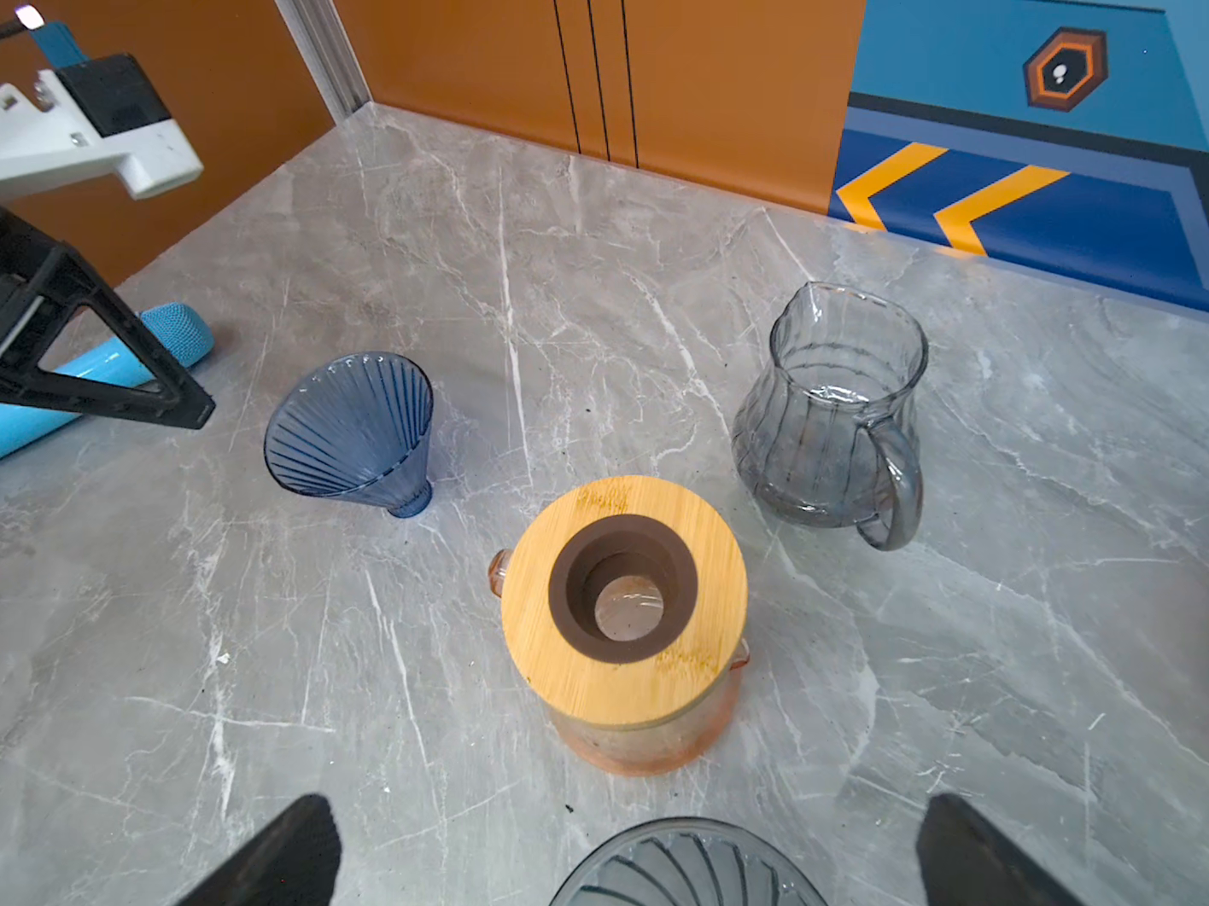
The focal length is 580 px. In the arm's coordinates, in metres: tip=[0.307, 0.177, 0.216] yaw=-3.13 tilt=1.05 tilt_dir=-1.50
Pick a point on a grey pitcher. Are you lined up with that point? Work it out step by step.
Grey pitcher: at (823, 435)
Where the gripper would land if lowered vertically: (671, 864)
Gap right in the picture ≈ 0.086 m
Gap up in the picture ≈ 0.175 m
Picture right, in the arm's axes = (cos(yaw), sin(yaw)) = (cos(-3.13), sin(-3.13)) = (-1.000, -0.012)
Picture up, in the arm's axes = (-sin(yaw), cos(yaw)) = (0.012, -1.000)
Move = gap right × picture right + gap up × picture up = 0.086 × (-1.000, -0.012) + 0.175 × (0.012, -1.000) = (-0.084, -0.176) m
New position = tip + move = (0.307, 0.177) + (-0.084, -0.176) = (0.223, 0.001) m
Distance to move = √((-0.084)² + (-0.176)²) = 0.195 m
Lined up (within 0.02 m)? 0.195 ≥ 0.02, so no
